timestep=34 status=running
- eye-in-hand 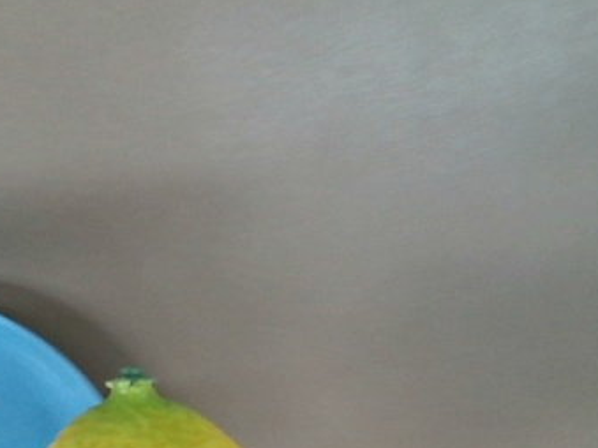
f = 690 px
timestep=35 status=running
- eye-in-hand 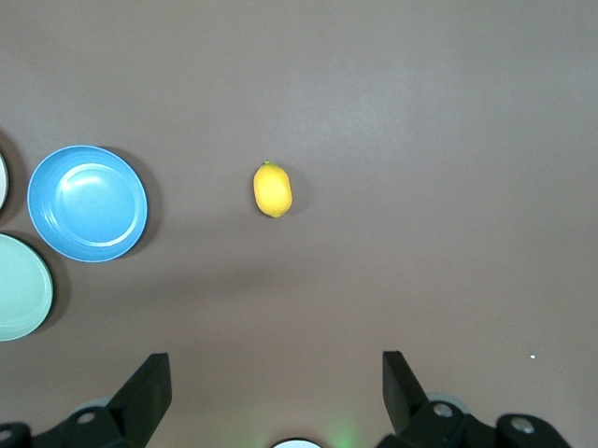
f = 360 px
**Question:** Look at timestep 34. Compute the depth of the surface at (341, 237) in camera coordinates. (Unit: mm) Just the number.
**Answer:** 302

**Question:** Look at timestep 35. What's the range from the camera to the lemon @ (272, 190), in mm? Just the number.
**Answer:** 567

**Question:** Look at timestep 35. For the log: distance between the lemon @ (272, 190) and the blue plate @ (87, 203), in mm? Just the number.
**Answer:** 327

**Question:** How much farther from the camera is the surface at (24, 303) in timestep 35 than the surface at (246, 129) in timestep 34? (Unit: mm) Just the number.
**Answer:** 352

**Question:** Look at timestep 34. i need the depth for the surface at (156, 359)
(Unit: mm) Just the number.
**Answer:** 296

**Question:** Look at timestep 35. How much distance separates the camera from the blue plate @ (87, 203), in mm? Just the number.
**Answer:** 617

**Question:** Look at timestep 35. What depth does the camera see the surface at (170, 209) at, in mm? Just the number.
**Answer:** 631

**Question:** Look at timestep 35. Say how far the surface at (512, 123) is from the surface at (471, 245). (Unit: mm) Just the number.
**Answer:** 222

